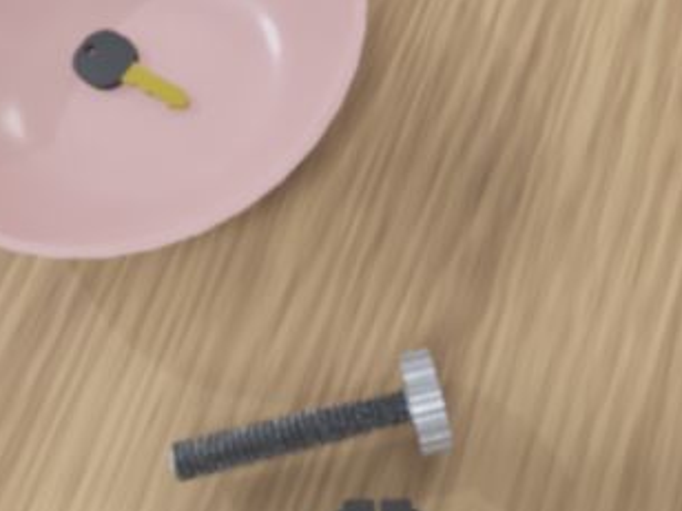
Depth comparison of the bolt at pixel (322, 425) and the key at pixel (122, 67): the farther is the key.
In this image, the depth of the point at (501, 164) is roughly 23 centimeters.
The distance from the camera to the point at (477, 164) is 23 centimeters.
The camera sees the point at (643, 111) at a depth of 23 centimeters.
The point at (417, 297) appears at a camera distance of 22 centimeters.
The distance between the lens and the point at (408, 60) is 25 centimeters.
